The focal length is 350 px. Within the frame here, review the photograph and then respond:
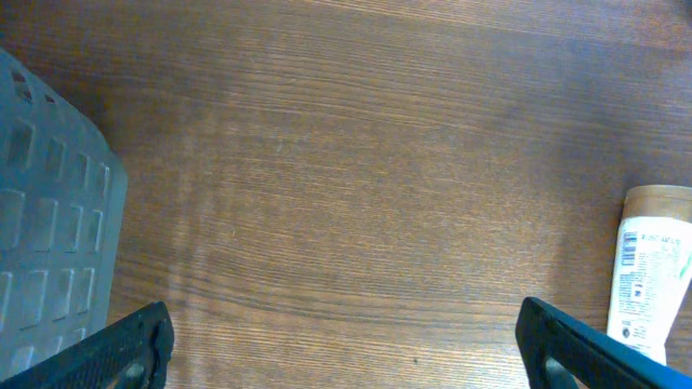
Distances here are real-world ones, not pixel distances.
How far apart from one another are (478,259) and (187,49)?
31.0 cm

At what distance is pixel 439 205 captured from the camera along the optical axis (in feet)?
0.960

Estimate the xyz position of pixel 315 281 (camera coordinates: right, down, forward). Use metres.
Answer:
(-0.025, 0.068, 0.276)

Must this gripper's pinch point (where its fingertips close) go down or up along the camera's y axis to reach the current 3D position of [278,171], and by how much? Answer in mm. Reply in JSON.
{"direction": "up", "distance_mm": 54}

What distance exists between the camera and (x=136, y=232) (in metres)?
0.277

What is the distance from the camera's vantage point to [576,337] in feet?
0.240

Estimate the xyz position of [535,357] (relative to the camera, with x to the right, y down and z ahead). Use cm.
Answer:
(4.6, 4.0, 8.6)

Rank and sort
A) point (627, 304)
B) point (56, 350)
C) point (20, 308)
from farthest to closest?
point (627, 304), point (56, 350), point (20, 308)

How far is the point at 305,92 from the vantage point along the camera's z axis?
1.007 feet

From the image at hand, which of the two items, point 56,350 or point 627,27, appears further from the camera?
point 627,27

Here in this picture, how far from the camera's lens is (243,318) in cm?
26.9

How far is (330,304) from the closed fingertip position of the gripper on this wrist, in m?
0.186

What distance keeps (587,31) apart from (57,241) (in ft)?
1.493

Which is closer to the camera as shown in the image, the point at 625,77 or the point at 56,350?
the point at 56,350

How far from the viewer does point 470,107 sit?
12.25 inches

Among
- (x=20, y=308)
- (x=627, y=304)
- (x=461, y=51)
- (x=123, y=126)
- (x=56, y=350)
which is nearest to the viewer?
(x=20, y=308)

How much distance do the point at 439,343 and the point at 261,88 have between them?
0.257 metres

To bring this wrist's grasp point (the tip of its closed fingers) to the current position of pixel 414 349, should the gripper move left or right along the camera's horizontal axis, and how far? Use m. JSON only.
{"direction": "right", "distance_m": 0.053}

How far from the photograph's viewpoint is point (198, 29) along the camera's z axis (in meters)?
0.314

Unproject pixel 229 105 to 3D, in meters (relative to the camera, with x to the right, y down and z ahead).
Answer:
(-0.101, -0.077, 0.301)

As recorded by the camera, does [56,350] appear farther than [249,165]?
No

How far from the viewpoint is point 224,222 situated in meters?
0.282

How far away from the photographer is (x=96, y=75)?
301 mm

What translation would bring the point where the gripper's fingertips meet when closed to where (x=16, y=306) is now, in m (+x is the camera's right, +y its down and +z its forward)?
(-0.160, 0.021, 0.074)

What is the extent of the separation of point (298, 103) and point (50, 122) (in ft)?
0.562

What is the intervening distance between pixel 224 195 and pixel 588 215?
1.006 ft

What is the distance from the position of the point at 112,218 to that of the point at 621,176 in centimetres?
42.2
